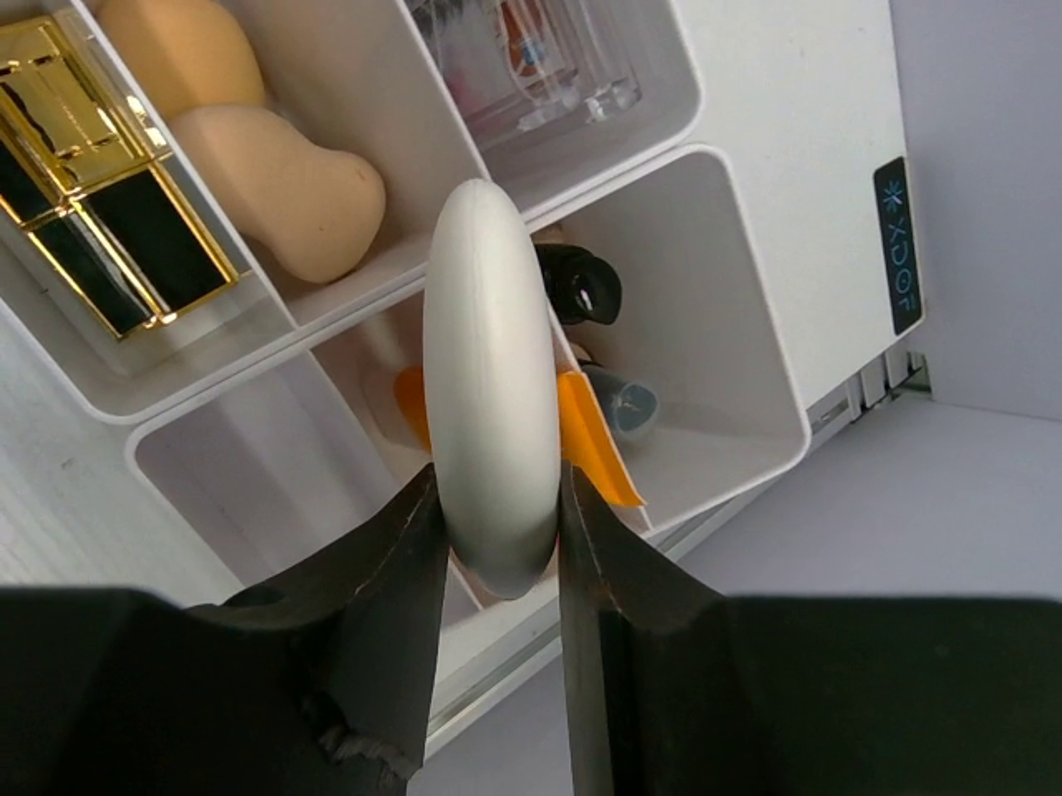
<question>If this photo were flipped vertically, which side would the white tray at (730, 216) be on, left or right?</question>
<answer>Right</answer>
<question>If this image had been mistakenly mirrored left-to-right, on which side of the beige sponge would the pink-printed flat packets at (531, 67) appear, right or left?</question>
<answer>Left</answer>
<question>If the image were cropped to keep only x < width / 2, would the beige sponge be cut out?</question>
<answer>No</answer>
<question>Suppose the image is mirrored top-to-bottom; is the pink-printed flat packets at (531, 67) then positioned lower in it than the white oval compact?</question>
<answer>Yes</answer>
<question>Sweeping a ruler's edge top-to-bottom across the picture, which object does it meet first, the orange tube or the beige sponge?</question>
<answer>The beige sponge</answer>
